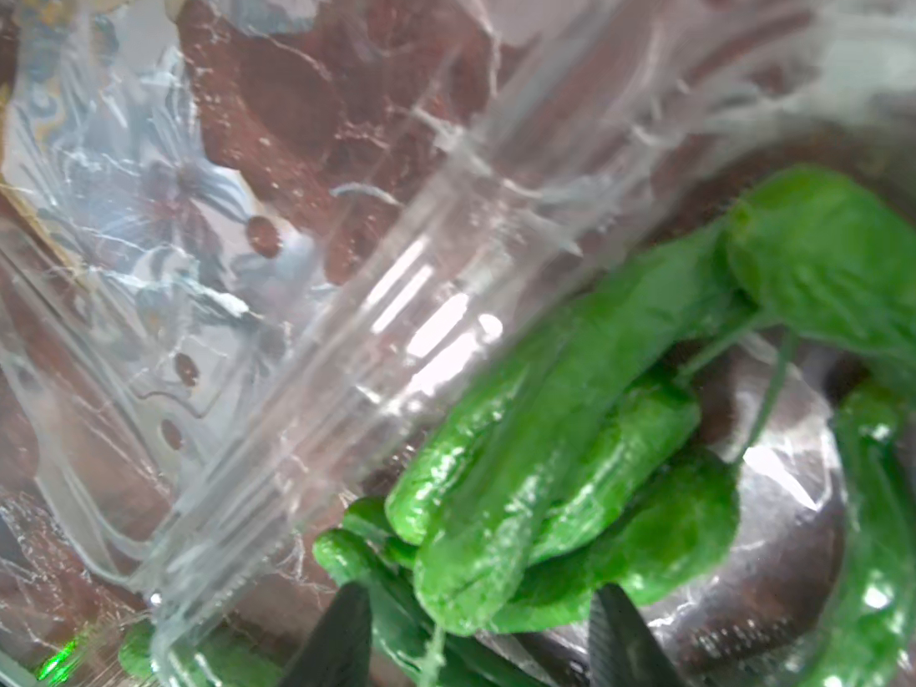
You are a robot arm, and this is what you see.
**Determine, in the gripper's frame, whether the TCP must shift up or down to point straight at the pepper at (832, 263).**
up

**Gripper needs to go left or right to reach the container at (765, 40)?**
right

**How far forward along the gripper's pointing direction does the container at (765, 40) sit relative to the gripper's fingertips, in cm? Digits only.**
3.5

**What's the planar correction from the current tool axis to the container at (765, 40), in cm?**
right: 4.5, up: 8.1

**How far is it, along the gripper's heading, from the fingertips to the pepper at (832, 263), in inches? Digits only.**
0.4

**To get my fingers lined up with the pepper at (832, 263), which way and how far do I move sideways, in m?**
right: 0.049

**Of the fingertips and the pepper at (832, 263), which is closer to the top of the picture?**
the pepper at (832, 263)

